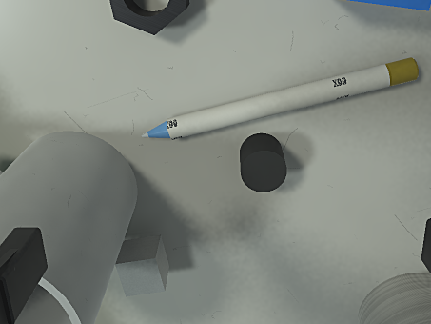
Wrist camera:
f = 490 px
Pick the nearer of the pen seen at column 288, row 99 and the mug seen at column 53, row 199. mug
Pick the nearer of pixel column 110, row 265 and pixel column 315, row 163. pixel column 110, row 265
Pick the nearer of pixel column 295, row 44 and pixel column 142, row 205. pixel column 295, row 44
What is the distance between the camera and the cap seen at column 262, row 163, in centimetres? 23.2
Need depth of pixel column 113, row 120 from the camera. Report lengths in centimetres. 24.9
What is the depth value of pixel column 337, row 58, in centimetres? 23.3
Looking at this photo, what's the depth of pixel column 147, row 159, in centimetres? 25.8
